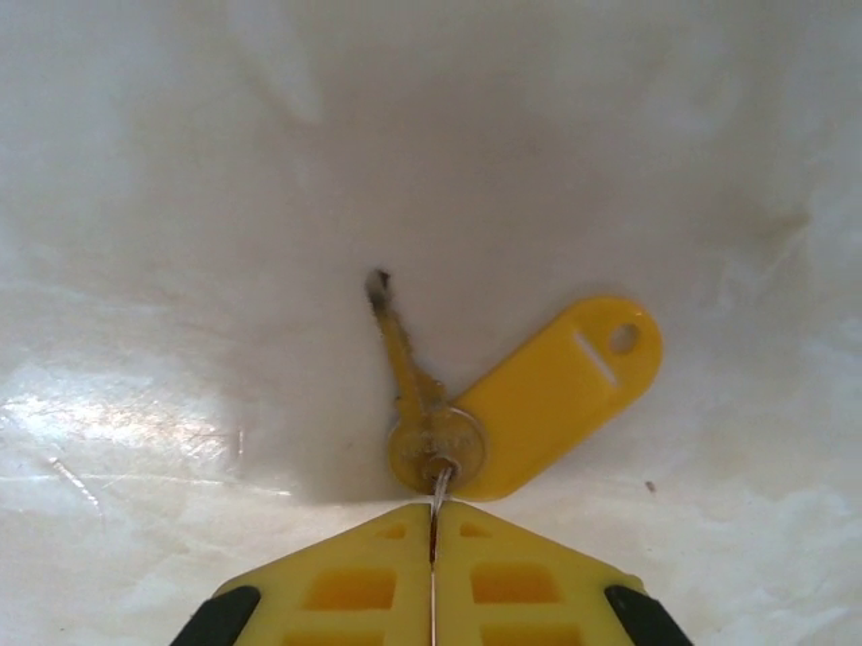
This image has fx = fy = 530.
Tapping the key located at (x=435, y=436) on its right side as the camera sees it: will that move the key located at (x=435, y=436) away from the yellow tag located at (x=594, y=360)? yes
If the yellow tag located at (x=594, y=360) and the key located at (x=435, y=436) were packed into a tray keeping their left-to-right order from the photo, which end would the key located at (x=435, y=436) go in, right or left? left
